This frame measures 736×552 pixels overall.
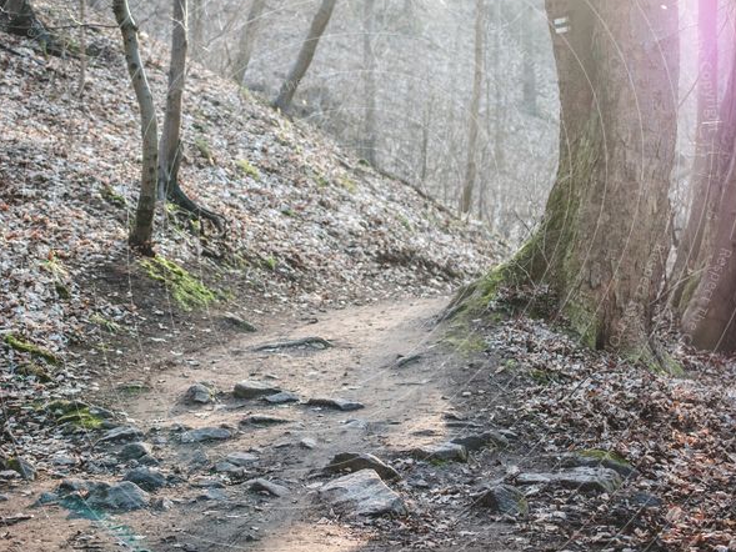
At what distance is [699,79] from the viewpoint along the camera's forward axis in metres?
10.4

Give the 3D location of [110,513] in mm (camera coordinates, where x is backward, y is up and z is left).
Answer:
(-4375, -1389, 1503)

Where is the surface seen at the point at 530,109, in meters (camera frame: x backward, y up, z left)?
(-30.11, 6.67, -6.48)

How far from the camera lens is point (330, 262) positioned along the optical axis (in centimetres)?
1230

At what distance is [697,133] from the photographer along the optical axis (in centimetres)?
1108

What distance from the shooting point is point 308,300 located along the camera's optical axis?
10.8 m

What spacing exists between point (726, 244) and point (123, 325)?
6.99 meters

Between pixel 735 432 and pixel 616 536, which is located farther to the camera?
pixel 735 432

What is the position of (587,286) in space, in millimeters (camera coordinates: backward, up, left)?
(-7421, -103, -2151)

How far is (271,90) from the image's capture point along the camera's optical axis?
70.5 feet

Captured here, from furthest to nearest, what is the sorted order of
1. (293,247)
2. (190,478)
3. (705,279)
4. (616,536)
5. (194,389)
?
(293,247)
(705,279)
(194,389)
(190,478)
(616,536)

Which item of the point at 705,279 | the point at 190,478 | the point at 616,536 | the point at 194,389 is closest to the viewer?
the point at 616,536

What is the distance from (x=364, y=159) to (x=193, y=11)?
7.16 m

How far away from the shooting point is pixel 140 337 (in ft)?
25.8

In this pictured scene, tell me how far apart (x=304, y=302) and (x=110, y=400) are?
4.53 metres

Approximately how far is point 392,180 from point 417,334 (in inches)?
396

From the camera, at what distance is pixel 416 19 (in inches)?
1175

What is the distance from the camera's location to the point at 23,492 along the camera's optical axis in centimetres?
460

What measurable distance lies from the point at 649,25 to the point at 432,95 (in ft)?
55.5

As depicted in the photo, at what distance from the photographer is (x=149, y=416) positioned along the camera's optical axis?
19.9ft

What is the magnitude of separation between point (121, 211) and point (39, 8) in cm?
734

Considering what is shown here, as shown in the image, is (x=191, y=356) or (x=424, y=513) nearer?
(x=424, y=513)

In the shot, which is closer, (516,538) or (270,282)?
(516,538)
